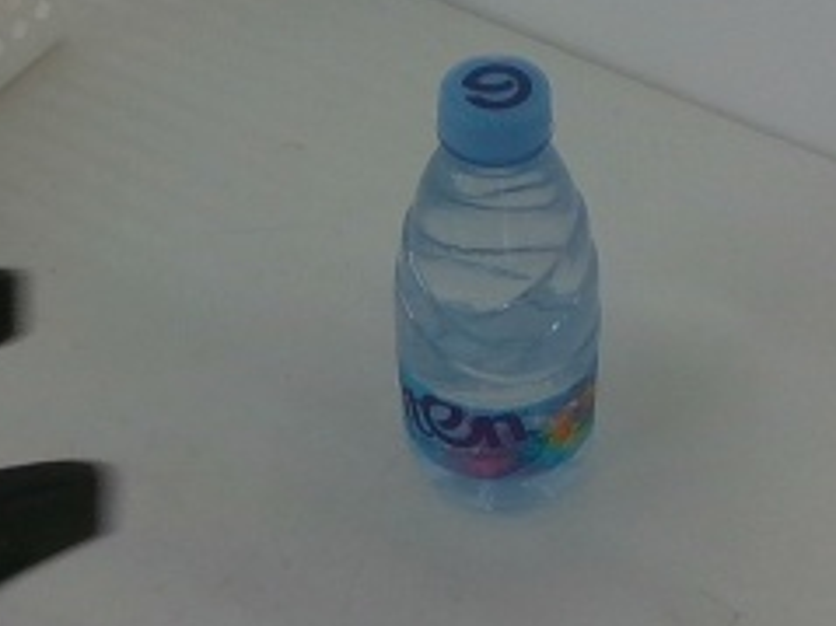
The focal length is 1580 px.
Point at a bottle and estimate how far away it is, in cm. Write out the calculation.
Location: (498, 292)
Endpoints: (397, 281), (599, 281)
Size in pixels = 599 - 397 = 202 px
Real size ≈ 6.1 cm
Depth = focal length * real size / size in pixels = 1580 * 6.1 / 202 = 47.7 cm
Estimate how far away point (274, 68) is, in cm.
70.4
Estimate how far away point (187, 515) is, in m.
0.532
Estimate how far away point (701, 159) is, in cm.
65.2
